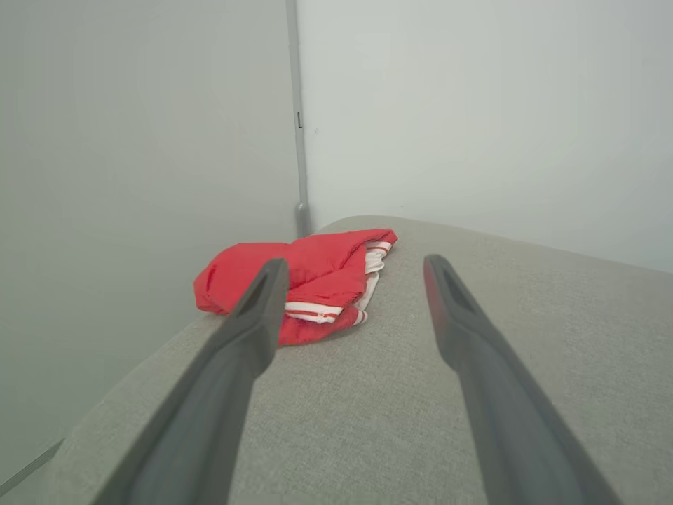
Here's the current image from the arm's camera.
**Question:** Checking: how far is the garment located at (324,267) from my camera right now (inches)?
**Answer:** From where the picture was taken, the garment located at (324,267) is about 14.3 inches away.

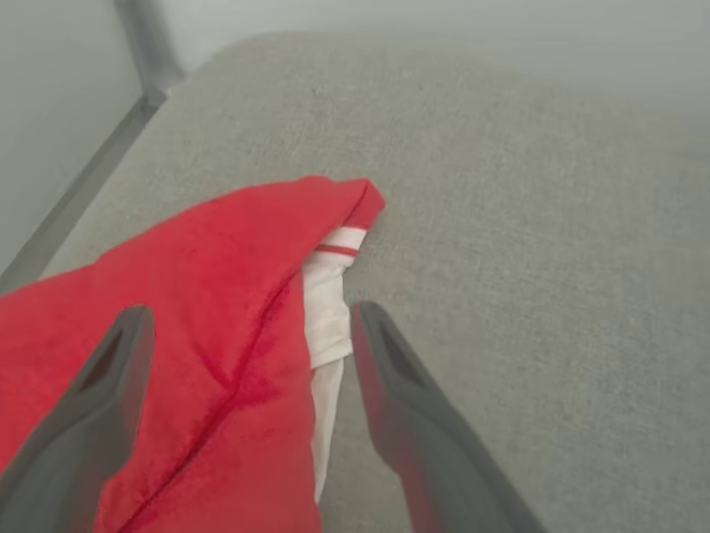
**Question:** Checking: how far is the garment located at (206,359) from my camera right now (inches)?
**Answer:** From where the picture was taken, the garment located at (206,359) is about 7.1 inches away.

